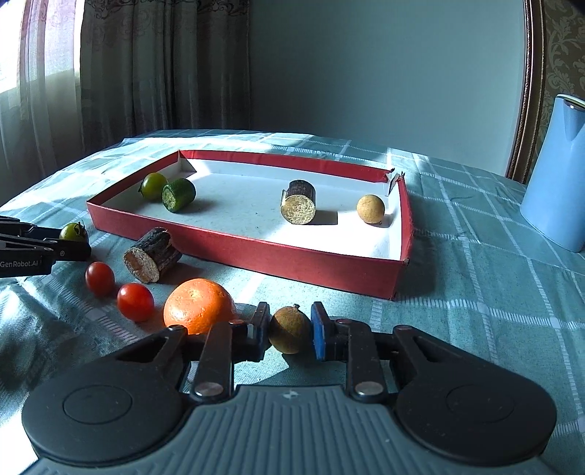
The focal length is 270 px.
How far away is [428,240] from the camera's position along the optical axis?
0.25 meters

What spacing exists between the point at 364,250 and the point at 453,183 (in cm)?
29.8

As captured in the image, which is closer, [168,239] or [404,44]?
[168,239]

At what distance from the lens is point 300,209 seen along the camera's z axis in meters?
0.26

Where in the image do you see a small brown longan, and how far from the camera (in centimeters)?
(289, 330), 12.5 centimeters

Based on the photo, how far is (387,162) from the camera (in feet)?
1.56

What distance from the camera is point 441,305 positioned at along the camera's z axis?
182mm

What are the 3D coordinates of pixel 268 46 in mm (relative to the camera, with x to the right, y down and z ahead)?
(-99, -952, 1071)

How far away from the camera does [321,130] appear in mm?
1164

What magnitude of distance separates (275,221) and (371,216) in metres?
0.10

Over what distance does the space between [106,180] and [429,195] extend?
0.51m

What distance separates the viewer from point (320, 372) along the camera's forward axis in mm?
139

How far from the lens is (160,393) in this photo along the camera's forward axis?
0.05 meters

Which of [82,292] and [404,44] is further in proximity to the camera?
[404,44]

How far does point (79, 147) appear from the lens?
2.296 ft

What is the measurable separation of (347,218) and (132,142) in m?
0.61

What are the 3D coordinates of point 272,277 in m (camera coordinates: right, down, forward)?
(-0.013, 0.026, 0.209)

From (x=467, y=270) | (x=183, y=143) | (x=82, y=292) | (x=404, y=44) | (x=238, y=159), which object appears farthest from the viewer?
(x=404, y=44)

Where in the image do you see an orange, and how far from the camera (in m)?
(199, 305), 0.143 m

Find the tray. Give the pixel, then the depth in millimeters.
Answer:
(255, 251), 197 millimeters
